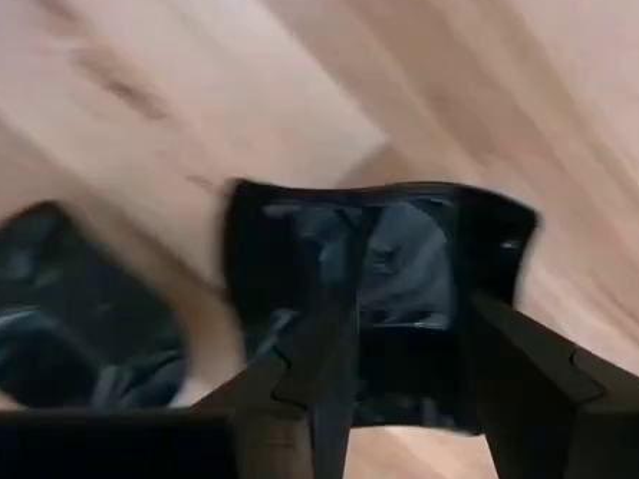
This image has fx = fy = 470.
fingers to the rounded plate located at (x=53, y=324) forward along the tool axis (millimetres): 50
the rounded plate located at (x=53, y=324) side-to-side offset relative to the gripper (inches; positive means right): -5
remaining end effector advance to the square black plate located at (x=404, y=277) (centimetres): 4
